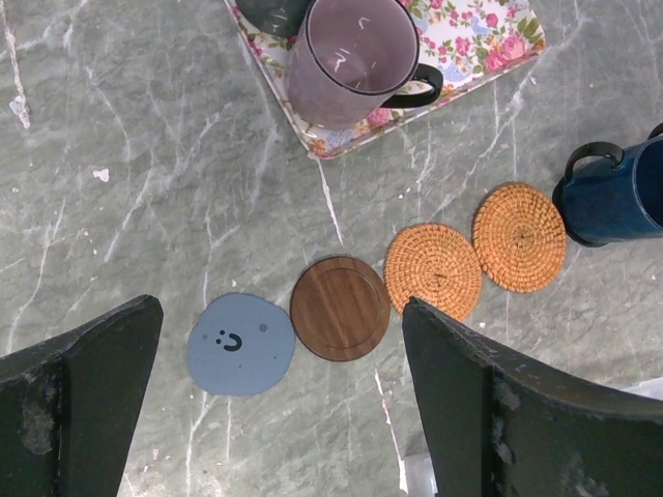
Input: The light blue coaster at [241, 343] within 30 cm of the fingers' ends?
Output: Yes
